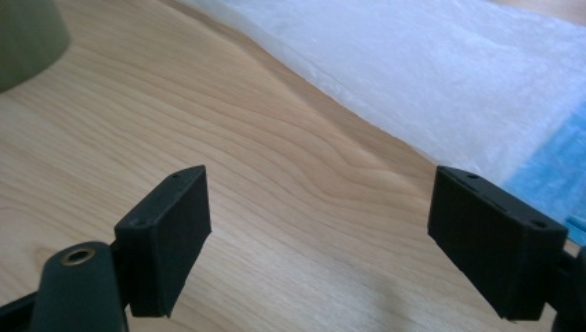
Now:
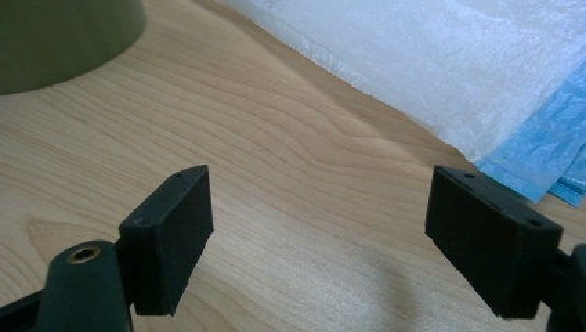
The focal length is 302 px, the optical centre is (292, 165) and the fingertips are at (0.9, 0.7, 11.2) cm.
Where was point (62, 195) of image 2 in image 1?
[69, 222]
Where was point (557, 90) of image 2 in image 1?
[564, 123]
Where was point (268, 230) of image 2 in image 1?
[266, 261]
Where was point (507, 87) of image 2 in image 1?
[514, 119]
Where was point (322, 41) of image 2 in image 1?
[330, 70]
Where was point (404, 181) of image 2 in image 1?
[409, 216]
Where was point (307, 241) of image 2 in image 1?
[308, 276]
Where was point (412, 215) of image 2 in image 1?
[416, 252]
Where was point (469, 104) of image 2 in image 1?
[475, 136]
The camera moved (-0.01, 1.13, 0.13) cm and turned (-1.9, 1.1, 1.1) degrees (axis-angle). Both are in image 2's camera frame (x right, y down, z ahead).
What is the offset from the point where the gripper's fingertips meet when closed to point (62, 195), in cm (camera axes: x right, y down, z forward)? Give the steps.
In image 1: (69, 222)
Lens distortion: small
Without the rotation = (69, 222) rotated by (1.9, -1.1, -1.1) degrees = (62, 217)
Shift in y = 217 − 195 = 22 px
Pixels from centre = 217 − 165 = 52 px
Depth = (focal length × move down − pixels from centre × move ahead) ÷ shift = (302 × 1.13 − 52 × 0.13) ÷ 22 = (341.26 − 6.76) ÷ 22 = 334.5 ÷ 22 = 15.2 cm
Right of the camera = (x − centre x) × depth ÷ focal length = (62 − 292) × 15.2 ÷ 302 = -11.6 cm
Down from the camera = (y − centre y) × depth ÷ focal length = (195 − 165) × 15.2 ÷ 302 = 1.5 cm
From the fingertips = (right, down, depth) − fingertips = (-11.6, 1.5, 15.2) − (0.9, 0.7, 11.2) = (-12.5, 0.8, 4.0) cm
Is that point where the fingertips would close? no
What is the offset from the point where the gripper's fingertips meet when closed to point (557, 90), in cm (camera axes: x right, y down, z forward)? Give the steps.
In image 1: (564, 123)
Lens distortion: small
Without the rotation = (564, 123) rotated by (1.9, -1.1, -1.1) degrees = (554, 108)
Shift in y = 108 − 90 = 18 px
Pixels from centre = 108 − 165 = -57 px
Depth = (focal length × move down − pixels from centre × move ahead) ÷ shift = (302 × 1.13 − (-57) × 0.13) ÷ 18 = (341.26 − (-7.41)) ÷ 18 = 348.67 ÷ 18 = 19.4 cm
Right of the camera ≈ 17.3 cm
Down from the camera ≈ -4.8 cm
From the fingertips = (right, down, depth) − fingertips = (17.3, -4.8, 19.4) − (0.9, 0.7, 11.2) = (16.4, -5.5, 8.2) cm
Is that point where the fingertips would close? no
